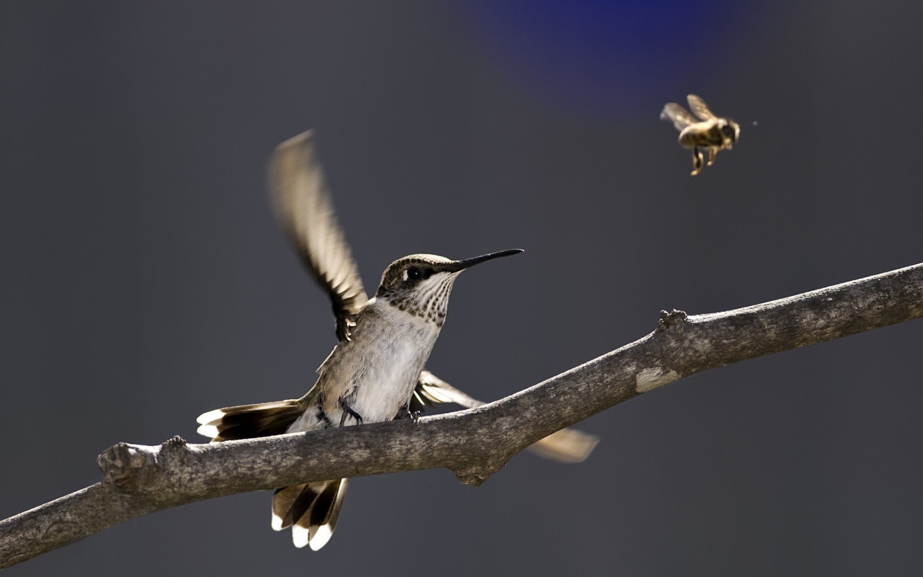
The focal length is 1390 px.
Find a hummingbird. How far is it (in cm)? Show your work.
Pixel: (360, 349)
Endpoints: (308, 131), (327, 541)
Span in pixels = √((327 − 308)² + (541 − 131)²) = 410 px
True span ≈ 8.1 cm
Distance from the camera = focal length × true span / span in pixels = 1390 × 8.1 / 410 = 27.5 cm
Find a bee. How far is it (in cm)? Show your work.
Pixel: (701, 130)
Endpoints: (667, 103), (729, 149)
Span in pixels = √((729 − 667)² + (149 − 103)²) = 77 px
True span ≈ 1.3 cm
Distance from the camera = focal length × true span / span in pixels = 1390 × 1.3 / 77 = 23.5 cm
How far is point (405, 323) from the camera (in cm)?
27.1
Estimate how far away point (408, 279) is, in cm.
27.3
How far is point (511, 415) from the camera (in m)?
0.232
